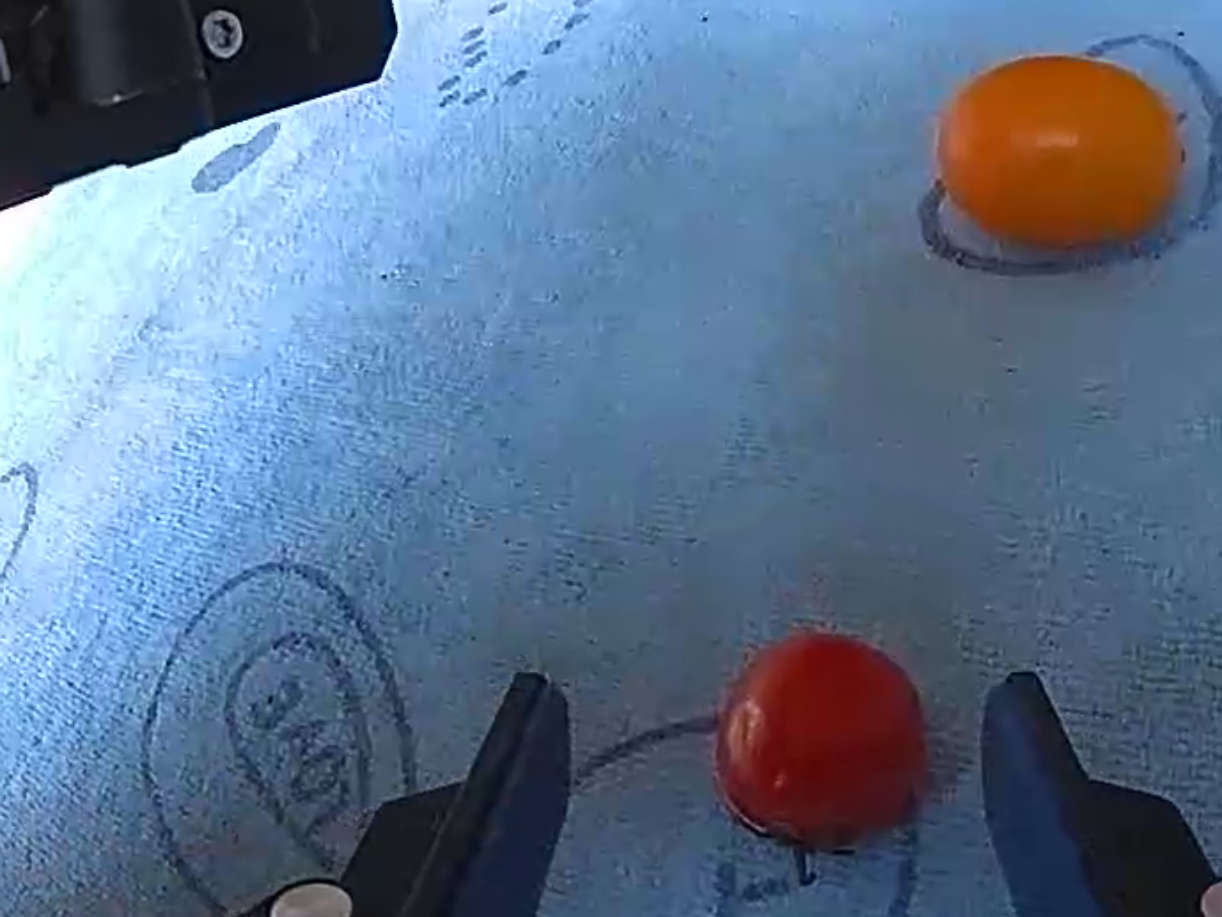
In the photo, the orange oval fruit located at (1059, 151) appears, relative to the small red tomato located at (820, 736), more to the right.
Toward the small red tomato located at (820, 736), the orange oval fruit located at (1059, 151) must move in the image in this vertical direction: down.
